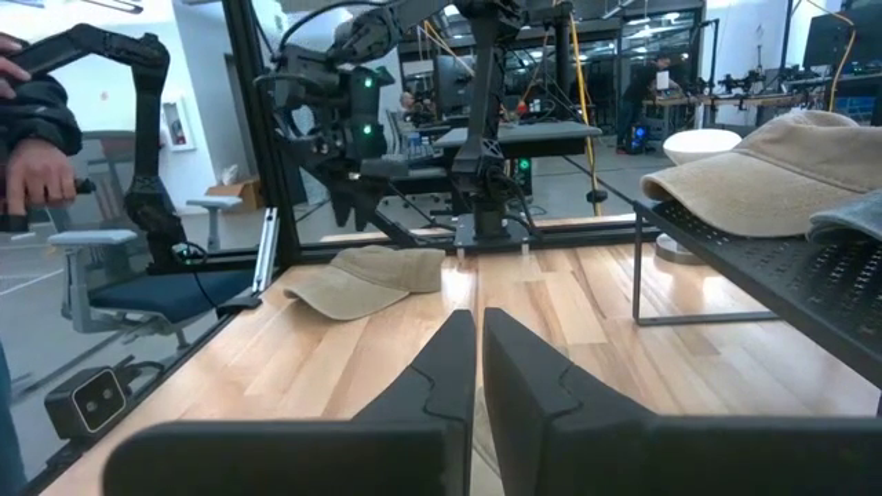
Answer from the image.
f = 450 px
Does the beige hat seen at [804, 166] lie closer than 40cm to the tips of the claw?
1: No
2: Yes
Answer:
2
